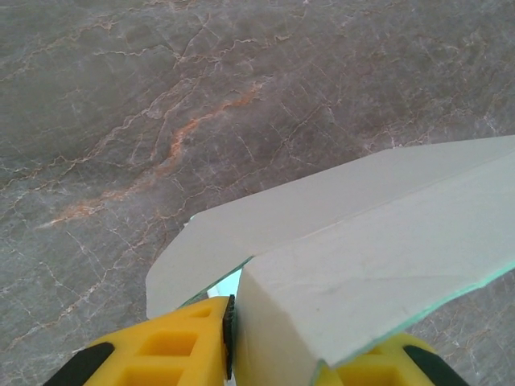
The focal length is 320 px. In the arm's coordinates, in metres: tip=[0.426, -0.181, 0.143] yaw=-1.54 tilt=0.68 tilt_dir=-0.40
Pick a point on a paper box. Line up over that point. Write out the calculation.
Paper box: at (362, 266)
Where the gripper would land: (200, 273)
Offset right in the image ≈ 0.013 m
Offset up in the image ≈ 0.015 m
Image right, in the arm's axes = (cos(yaw), sin(yaw)) = (cos(-1.54), sin(-1.54)) = (0.031, -1.000)
Image up, in the arm's axes = (-sin(yaw), cos(yaw)) = (1.000, 0.031)
Move = offset right * image right + offset up * image up = 0.013 * (0.031, -1.000) + 0.015 * (1.000, 0.031) = (0.015, -0.013) m
Target = tip + move = (0.426, -0.181) + (0.015, -0.013) = (0.441, -0.194) m
Distance to move = sqrt(0.015^2 + (-0.013)^2) = 0.01985 m
Lined up already (within 0.02 m)? 0.01985 < 0.02, so yes
